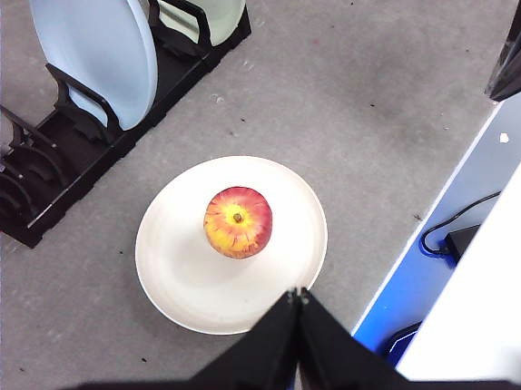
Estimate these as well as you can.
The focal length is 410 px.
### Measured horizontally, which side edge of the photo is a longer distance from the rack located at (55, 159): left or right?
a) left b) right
b) right

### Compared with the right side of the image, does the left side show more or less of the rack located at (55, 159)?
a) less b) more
b) more

